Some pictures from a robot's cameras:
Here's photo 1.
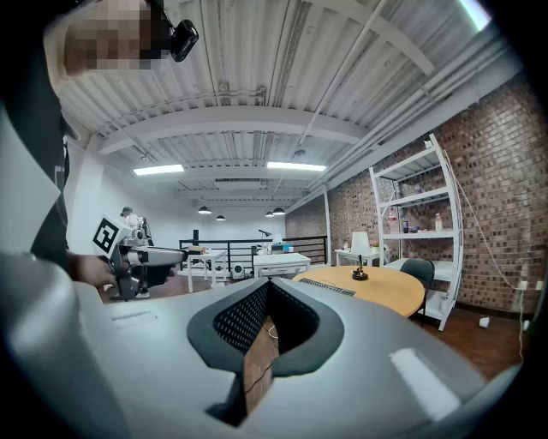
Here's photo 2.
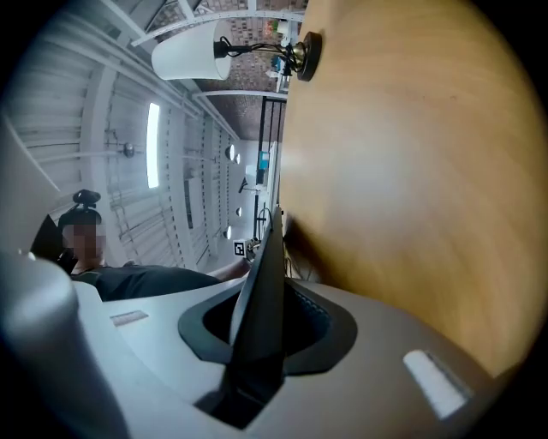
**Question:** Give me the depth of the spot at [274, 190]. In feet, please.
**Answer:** Measured from the camera, the spot at [274, 190] is 4.0 ft away.

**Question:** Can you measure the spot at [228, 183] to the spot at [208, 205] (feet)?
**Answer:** The distance from the spot at [228, 183] to the spot at [208, 205] is 3.3 ft.

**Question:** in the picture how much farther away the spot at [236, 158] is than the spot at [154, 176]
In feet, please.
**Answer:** Along the depth axis, the spot at [236, 158] lies beyond the spot at [154, 176] by 7.0 ft.

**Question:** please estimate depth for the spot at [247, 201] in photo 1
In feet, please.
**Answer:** The spot at [247, 201] in photo 1 lies at roughly 17.0 ft from the camera.

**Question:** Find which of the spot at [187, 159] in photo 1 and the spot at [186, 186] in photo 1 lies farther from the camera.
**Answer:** Of the spot at [187, 159] in photo 1 and the spot at [186, 186] in photo 1, the more remote from the camera is the spot at [186, 186] in photo 1.

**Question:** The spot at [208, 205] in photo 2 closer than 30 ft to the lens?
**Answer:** Yes

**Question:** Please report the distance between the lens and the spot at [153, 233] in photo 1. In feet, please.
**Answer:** The camera sees the spot at [153, 233] in photo 1 at a depth of 10.9 ft.

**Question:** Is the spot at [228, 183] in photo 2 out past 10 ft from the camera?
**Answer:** Yes

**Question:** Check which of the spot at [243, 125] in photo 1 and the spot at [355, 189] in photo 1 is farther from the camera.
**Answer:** Between the spot at [243, 125] in photo 1 and the spot at [355, 189] in photo 1, the object deeper in the scene is the spot at [355, 189] in photo 1.

